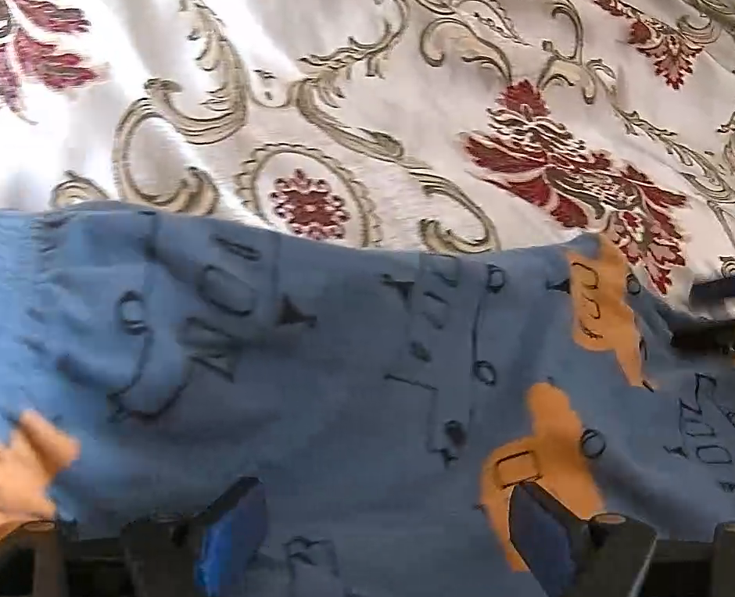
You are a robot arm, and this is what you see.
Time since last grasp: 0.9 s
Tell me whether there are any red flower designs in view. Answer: Yes, there are.
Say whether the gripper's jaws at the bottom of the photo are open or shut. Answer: The jaws are open, with a wide gap between them.
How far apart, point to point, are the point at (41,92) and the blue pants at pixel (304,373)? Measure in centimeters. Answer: About 15.5cm.
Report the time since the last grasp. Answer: 0.9 s
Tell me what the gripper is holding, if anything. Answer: The gripper doesn't appear to be holding anything.
